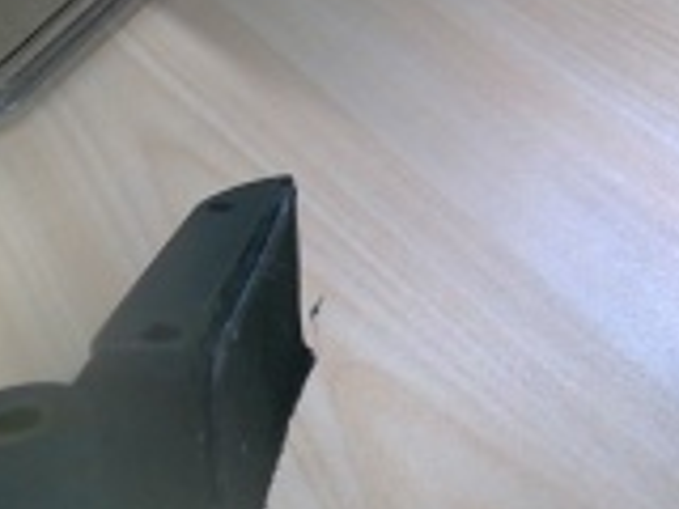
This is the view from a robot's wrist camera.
Query: Measure the straight-line distance from the point at <244, 451> to the point at <6, 430>. Use millimeters.
Result: around 19 millimeters
Query: Compute the norm of the vector from the point at <341, 422> to the point at <617, 502>. Use millimeters.
Result: around 50 millimeters
Query: Estimate the distance that separates the point at <388, 65> and the point at <388, 366>. Use millimeters.
Result: around 70 millimeters
